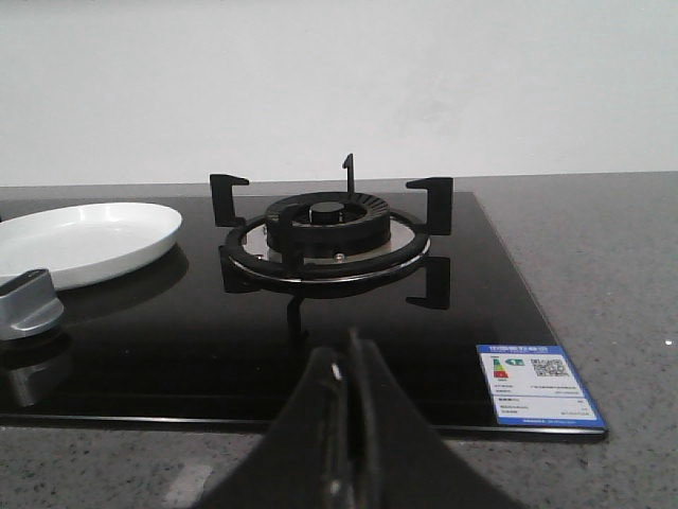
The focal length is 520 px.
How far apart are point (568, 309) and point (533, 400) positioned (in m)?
0.119

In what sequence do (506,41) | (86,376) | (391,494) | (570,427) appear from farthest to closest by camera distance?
(506,41) > (86,376) > (570,427) > (391,494)

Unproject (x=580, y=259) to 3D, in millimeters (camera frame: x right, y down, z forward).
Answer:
(196, 14, 422)

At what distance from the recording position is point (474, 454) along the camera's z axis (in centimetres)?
22.6

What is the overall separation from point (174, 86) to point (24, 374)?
1.666 feet

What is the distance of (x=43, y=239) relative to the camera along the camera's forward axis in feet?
1.613

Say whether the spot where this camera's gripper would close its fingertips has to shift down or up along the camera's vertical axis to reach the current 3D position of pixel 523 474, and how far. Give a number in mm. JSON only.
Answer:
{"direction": "down", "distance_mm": 63}

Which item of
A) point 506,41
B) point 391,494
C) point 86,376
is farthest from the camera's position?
point 506,41

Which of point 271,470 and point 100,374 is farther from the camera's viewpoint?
point 100,374

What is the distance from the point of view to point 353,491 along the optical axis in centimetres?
9.8

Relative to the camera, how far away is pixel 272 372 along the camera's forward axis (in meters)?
0.281

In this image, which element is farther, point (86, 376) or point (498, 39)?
point (498, 39)

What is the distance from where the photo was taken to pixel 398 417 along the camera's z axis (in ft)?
0.269

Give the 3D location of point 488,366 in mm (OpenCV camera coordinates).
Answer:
(80, 65, 274)

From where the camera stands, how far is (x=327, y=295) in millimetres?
365

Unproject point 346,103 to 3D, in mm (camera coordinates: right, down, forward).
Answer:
(15, -185, 697)

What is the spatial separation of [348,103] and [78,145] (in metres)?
0.392

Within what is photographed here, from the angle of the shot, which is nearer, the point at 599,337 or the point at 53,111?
the point at 599,337

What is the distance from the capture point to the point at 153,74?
27.76 inches

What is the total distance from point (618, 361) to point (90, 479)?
0.878ft

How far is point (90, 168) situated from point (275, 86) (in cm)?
30.3

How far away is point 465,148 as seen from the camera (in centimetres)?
70.8

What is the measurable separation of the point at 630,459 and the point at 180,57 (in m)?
0.666

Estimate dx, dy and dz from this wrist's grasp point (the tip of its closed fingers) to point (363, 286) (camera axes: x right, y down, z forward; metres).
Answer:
(0.017, 0.000, 0.259)

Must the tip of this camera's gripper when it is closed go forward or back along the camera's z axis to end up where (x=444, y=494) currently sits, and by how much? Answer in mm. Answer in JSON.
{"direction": "back", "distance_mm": 54}

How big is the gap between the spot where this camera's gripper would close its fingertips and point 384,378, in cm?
2.3

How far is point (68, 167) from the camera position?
769 millimetres
